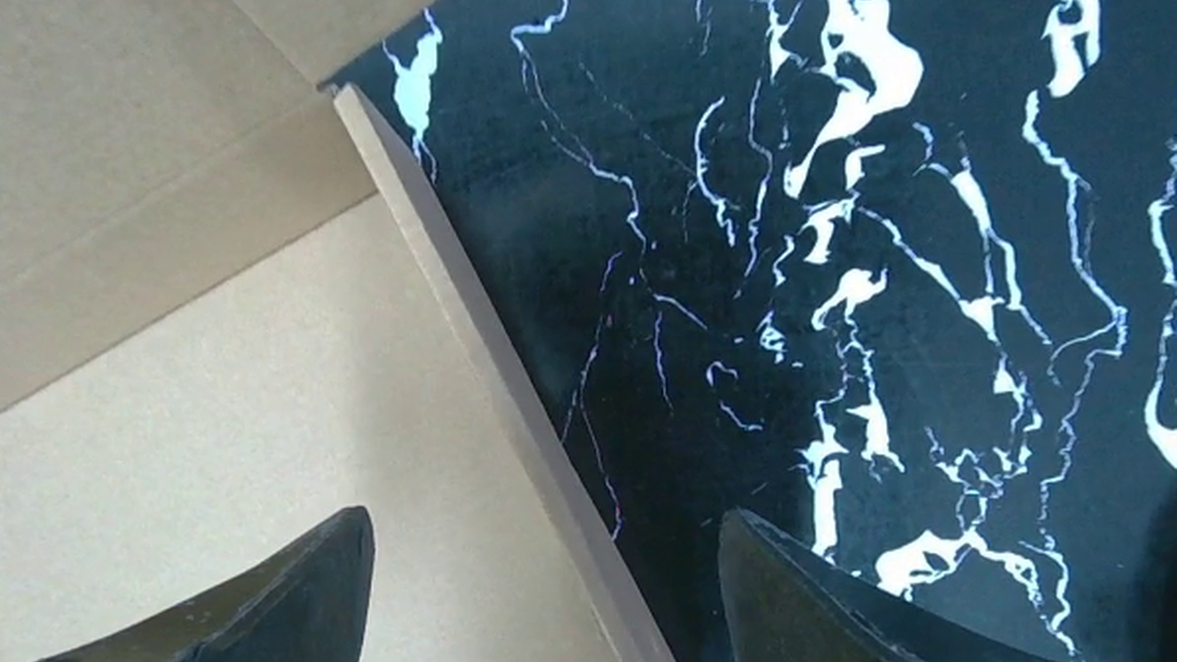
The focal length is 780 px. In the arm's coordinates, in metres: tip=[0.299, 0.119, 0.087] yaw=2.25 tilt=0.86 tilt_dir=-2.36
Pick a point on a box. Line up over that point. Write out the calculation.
Box: at (204, 321)
Going straight down, the gripper lands at: (579, 489)
Gap right in the image ≈ -0.111 m
Gap up in the image ≈ 0.050 m
Image right, in the arm's axes = (cos(yaw), sin(yaw)) = (cos(2.25), sin(2.25)) = (-0.628, 0.778)
Image up, in the arm's axes = (-sin(yaw), cos(yaw)) = (-0.778, -0.628)
Move = gap right × image right + gap up × image up = -0.111 × (-0.628, 0.778) + 0.050 × (-0.778, -0.628) = (0.031, -0.118) m
Goal = tip + move = (0.299, 0.119) + (0.031, -0.118) = (0.330, 0.001) m
Length of the move = √(0.031² + (-0.118)²) = 0.122 m
Lined up already (within 0.02 m)? 0.122 ≥ 0.02, so no
